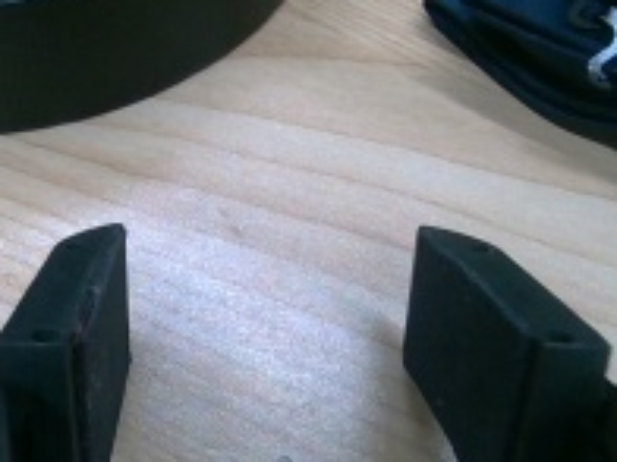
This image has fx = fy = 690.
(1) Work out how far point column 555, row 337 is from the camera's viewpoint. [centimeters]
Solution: 7.1 centimeters
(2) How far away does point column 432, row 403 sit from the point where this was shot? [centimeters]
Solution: 10.3 centimeters
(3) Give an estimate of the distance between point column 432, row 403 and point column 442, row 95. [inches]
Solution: 2.6 inches
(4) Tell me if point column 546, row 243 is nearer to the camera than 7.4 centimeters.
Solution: no
